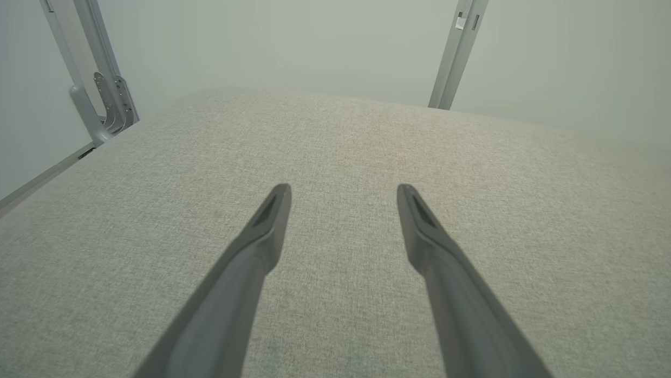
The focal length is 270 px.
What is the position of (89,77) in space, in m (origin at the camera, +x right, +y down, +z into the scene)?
(-0.741, -0.335, 0.744)

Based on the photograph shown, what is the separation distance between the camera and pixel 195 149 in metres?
0.30

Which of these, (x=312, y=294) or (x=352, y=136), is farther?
(x=352, y=136)

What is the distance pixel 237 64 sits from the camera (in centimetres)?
75.0

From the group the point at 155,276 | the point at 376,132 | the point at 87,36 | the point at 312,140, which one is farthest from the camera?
the point at 87,36

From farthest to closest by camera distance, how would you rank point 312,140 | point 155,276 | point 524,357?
point 312,140 > point 155,276 > point 524,357

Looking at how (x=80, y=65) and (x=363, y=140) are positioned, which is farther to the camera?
(x=80, y=65)

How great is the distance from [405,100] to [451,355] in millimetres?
784

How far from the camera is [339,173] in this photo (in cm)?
27.6

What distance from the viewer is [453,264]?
72 millimetres

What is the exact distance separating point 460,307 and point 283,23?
786 mm

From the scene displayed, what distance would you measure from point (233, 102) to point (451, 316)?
0.43m

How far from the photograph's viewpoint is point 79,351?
0.15m

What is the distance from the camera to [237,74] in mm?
768

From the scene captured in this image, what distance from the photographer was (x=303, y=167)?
27.9 cm

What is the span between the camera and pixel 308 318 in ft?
0.57

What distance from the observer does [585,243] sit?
228 mm

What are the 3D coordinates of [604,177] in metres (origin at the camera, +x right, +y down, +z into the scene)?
(0.333, -0.014, 0.310)

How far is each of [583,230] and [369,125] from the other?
259mm

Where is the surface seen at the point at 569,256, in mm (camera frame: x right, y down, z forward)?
(199, 57, 218)

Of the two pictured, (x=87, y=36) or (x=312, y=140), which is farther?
(x=87, y=36)

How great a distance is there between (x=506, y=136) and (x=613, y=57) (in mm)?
599

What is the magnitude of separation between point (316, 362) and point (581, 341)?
0.18 metres
